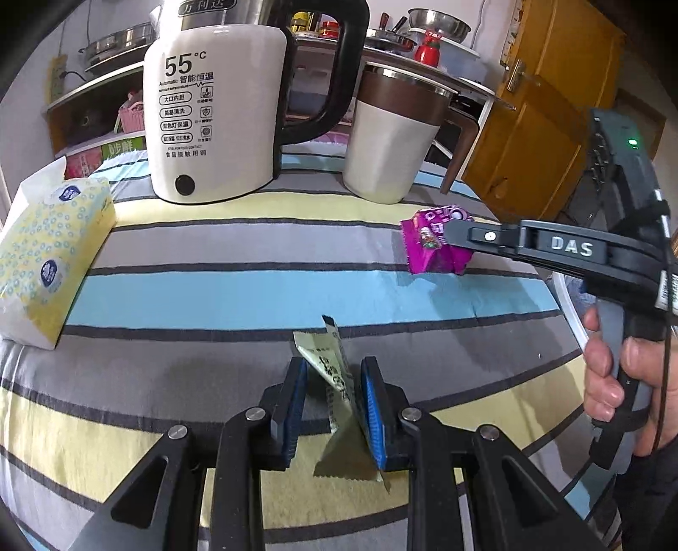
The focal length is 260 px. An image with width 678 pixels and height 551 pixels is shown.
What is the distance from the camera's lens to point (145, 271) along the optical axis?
145 mm

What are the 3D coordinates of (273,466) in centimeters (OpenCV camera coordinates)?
(-1.9, 5.2, 6.5)

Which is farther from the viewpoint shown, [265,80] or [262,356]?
[265,80]

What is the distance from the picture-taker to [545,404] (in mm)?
136

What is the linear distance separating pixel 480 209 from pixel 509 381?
26.2cm

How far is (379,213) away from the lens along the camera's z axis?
0.238 m

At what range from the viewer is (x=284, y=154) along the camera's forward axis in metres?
0.293

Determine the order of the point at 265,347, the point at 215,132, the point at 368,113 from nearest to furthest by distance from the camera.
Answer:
the point at 265,347 < the point at 215,132 < the point at 368,113

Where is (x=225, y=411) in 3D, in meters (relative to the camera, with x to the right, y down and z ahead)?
(-0.052, 0.054, 0.107)

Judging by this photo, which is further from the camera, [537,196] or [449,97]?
[537,196]

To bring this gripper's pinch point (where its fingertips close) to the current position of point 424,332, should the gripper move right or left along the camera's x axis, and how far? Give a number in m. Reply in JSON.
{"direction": "right", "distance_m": 0.057}

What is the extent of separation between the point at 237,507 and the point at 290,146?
37.8 cm

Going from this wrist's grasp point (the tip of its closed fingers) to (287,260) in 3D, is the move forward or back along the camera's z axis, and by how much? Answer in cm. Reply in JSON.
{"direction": "forward", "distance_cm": 4.6}

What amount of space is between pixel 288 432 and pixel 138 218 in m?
0.221

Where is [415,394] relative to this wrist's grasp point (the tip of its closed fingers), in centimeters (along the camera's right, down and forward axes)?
(4.3, 1.9, 0.0)

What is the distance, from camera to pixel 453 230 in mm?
159

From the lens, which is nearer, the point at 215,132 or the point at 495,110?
the point at 215,132

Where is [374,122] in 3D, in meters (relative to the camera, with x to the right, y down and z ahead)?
(0.033, -0.151, 0.188)

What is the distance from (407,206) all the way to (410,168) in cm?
4.5

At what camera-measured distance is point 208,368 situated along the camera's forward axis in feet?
0.388

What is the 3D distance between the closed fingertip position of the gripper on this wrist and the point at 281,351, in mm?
29

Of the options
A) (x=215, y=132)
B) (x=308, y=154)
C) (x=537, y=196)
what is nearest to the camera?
(x=215, y=132)

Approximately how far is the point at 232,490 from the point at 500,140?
1.330 metres

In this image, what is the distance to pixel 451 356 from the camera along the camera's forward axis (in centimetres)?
15.0

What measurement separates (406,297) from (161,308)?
0.524ft

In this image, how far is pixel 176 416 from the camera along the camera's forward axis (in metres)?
0.098

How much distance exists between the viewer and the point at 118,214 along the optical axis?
17.5 centimetres
